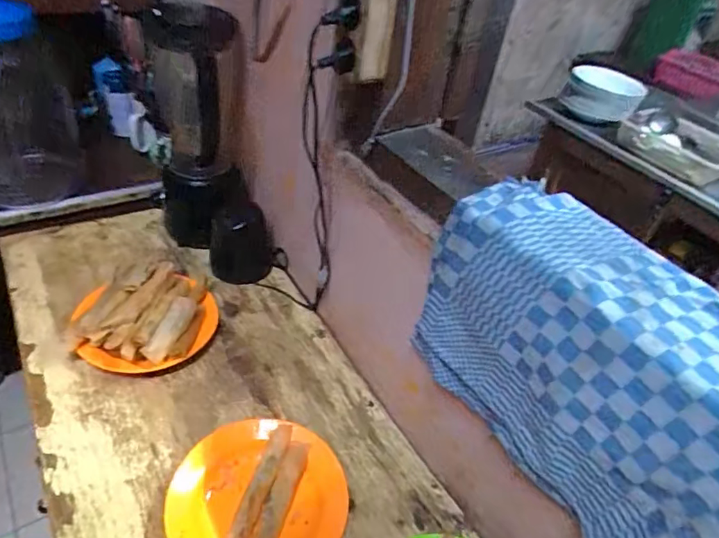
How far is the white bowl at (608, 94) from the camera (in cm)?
152.5
